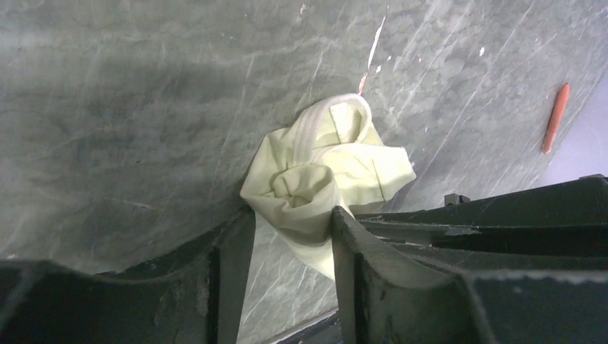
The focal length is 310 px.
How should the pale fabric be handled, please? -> Grip it gently by a fold and lift it slowly so it doesn't slip or snag.
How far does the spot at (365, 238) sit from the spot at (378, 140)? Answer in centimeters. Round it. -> about 9 cm
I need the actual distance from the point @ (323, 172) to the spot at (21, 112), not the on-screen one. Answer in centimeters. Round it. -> about 10 cm
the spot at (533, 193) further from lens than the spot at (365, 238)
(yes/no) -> yes
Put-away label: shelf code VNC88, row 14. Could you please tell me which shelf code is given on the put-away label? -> VNC88
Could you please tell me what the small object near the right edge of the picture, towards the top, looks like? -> A reddish-orange stick
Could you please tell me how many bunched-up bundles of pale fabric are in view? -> One
